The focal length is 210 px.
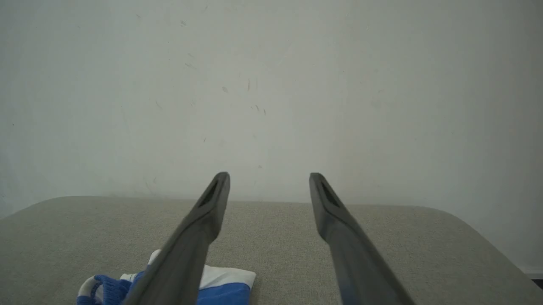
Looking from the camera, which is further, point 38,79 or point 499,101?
point 38,79

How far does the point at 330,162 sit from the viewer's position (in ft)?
1.781

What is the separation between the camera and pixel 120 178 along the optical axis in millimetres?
692

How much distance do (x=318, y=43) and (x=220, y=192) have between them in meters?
0.455

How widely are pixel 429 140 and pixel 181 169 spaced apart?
66.5 cm

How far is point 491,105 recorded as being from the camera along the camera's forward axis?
0.432m

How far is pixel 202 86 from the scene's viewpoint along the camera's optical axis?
0.524 meters

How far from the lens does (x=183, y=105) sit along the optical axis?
1.814ft

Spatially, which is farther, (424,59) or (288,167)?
(288,167)

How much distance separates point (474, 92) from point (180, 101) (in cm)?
68.9

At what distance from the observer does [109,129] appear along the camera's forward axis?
0.625 m

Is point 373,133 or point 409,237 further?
point 373,133

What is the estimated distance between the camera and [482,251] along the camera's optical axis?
307 mm

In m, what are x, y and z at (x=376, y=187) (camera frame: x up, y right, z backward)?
(-0.096, 0.282, -0.547)

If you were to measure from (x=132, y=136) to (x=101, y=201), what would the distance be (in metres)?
0.202

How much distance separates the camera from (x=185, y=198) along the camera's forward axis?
675 millimetres

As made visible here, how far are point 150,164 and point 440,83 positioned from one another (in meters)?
0.794

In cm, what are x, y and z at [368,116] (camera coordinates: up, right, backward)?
(8.3, 22.9, -48.4)

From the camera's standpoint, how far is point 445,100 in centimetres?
44.5

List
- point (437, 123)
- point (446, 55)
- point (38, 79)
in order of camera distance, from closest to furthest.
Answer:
point (446, 55), point (437, 123), point (38, 79)

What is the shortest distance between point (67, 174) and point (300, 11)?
93.4 centimetres

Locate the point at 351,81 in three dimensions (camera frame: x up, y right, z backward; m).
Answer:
(0.158, 0.180, -0.463)

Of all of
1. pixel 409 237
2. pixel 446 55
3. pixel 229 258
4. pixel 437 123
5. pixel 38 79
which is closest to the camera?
pixel 229 258
